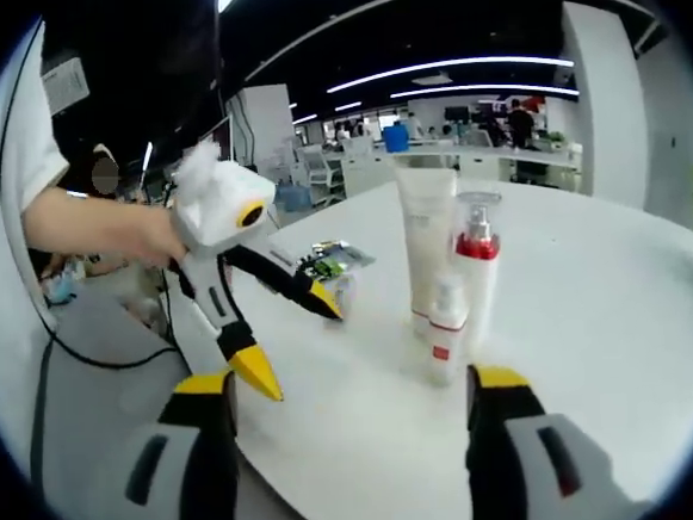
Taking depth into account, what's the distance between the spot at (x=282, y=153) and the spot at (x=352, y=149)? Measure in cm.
Somewhere around 154.6cm.
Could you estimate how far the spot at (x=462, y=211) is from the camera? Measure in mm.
Depth: 194mm.
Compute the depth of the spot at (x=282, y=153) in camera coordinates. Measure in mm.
It's about 3956mm away.
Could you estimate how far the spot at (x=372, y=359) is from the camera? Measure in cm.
Depth: 26.1cm.
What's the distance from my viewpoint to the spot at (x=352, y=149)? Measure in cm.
About 305.8cm from the camera.
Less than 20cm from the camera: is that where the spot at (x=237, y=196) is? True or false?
true
